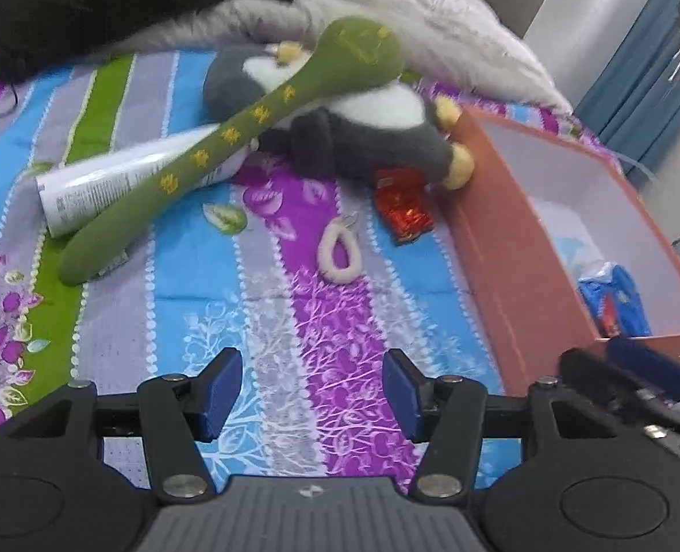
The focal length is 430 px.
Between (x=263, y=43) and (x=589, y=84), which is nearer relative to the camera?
(x=263, y=43)

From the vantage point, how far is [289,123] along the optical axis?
0.430 m

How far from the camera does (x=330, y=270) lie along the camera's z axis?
39.4 cm

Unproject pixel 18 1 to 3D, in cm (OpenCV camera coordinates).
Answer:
(-42.7, -36.7, 36.4)

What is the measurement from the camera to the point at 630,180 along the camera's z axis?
204.0 cm

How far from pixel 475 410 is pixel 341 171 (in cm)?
41.2

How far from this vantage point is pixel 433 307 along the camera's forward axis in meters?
0.419

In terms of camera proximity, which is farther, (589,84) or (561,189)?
(589,84)

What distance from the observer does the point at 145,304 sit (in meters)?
0.316

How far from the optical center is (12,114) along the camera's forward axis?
0.377 metres

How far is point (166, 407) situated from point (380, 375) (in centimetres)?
28.5

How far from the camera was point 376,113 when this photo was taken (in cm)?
44.3

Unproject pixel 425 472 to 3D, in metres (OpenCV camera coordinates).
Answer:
(0.015, 0.033, 0.067)

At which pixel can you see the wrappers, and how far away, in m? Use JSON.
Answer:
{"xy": [612, 293], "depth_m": 0.472}

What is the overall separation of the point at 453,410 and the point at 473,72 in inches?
32.50

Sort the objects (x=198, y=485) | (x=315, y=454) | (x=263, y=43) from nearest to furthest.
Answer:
(x=198, y=485)
(x=315, y=454)
(x=263, y=43)

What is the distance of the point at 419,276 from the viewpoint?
444 mm

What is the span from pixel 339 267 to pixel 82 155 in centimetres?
29.1
